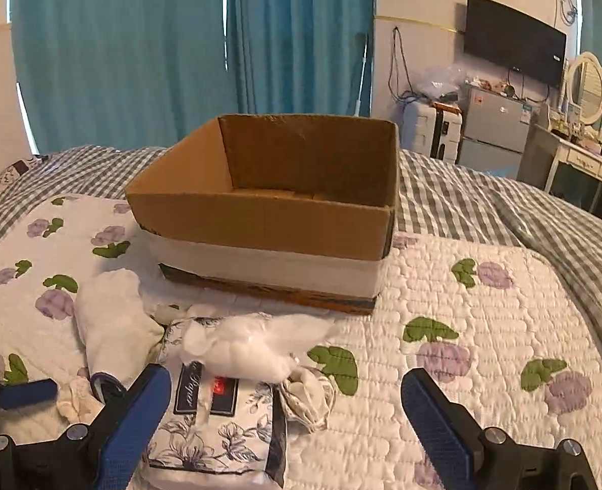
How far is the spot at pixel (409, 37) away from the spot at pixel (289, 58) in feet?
About 2.5 ft apart.
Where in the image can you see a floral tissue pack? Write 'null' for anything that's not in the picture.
(218, 428)
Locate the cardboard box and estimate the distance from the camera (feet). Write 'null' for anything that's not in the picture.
(266, 226), 0.7 ft
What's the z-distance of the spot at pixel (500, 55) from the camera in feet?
Roughly 4.3 ft.
